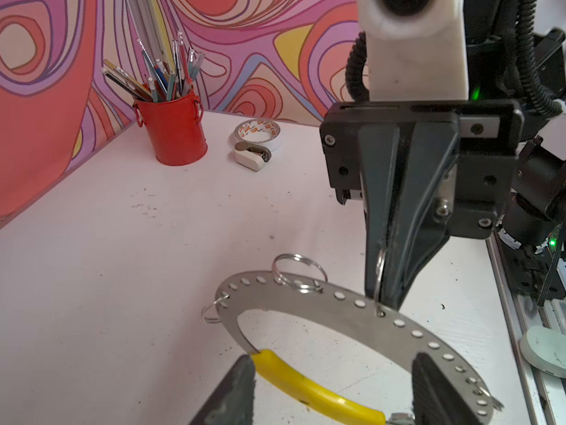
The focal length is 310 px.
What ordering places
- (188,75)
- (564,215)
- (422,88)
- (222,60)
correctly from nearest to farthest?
1. (422,88)
2. (564,215)
3. (188,75)
4. (222,60)

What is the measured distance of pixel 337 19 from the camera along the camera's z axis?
1.955 ft

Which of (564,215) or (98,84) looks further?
(98,84)

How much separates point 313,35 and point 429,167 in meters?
0.607

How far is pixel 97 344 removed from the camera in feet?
1.254

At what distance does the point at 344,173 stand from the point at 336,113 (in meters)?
0.036

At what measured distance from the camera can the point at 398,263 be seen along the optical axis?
112 mm

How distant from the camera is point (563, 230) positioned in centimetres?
36.6

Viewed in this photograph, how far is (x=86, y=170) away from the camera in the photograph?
2.001 feet

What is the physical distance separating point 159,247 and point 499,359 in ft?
1.484

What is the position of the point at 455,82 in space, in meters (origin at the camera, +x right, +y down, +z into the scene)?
(0.084, -0.059, 0.136)

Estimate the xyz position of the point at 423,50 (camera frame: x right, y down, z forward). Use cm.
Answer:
(6.4, -6.9, 12.8)

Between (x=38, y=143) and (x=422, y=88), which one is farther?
(x=38, y=143)

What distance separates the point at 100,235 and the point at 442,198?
1.593 feet

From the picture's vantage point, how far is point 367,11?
10.8 cm

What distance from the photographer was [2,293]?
44.1cm

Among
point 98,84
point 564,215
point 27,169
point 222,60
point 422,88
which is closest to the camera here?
point 422,88

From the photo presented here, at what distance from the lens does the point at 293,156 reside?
23.90 inches

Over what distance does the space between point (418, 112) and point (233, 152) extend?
0.514m

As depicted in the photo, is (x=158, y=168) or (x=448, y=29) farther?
(x=158, y=168)

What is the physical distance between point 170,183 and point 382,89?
478mm

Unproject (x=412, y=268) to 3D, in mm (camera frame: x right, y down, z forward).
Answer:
(58, 23, 130)

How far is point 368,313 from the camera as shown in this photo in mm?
102
